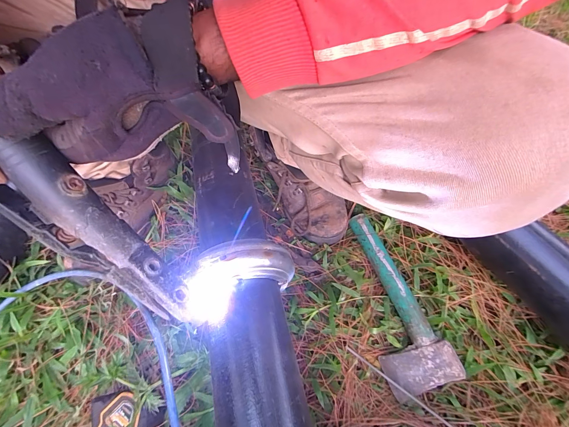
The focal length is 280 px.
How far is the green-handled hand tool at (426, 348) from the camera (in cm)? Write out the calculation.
Opposite edges: (350, 219), (435, 388)
True span across the view: about 28.1 cm
Span in the image = sqrt((435 - 350)^2 + (388 - 219)^2) = 189 px
Depth = focal length * true span / span in the image = 280 * 28.1 / 189 = 41.6 cm
